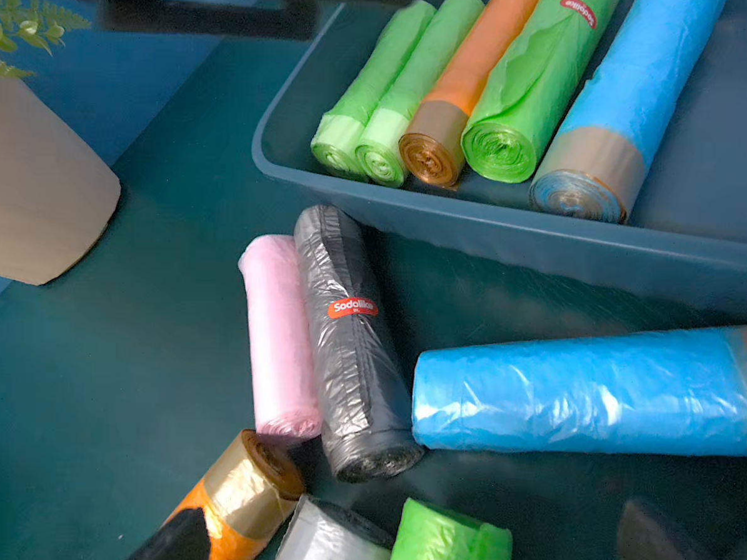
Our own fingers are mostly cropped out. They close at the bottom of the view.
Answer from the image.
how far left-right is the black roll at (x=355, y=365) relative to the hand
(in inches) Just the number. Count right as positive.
-1.0

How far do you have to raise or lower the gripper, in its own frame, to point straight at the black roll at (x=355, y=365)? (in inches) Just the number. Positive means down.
+1.2

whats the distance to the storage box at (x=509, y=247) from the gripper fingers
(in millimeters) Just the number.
143

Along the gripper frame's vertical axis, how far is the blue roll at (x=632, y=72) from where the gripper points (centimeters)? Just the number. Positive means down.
-9.0

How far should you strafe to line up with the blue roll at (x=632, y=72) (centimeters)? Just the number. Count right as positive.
+11.3

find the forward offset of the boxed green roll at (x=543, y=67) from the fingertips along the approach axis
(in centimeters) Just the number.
20.1

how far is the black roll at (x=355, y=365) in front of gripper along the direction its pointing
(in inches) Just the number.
4.3

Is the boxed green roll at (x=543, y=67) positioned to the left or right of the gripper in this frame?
right

